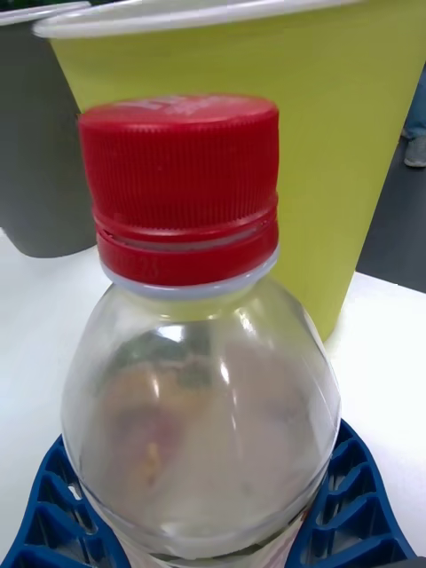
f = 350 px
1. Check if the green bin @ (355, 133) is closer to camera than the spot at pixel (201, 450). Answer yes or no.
no
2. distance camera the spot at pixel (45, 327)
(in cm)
I'd estimate 34.4 cm.
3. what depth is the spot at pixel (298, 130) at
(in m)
About 0.139 m from the camera.
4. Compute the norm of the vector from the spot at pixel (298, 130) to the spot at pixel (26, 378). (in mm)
Best guess: 290 mm.
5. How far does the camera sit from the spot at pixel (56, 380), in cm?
The camera is 29.5 cm from the spot at pixel (56, 380).
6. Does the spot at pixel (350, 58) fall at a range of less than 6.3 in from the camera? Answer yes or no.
yes
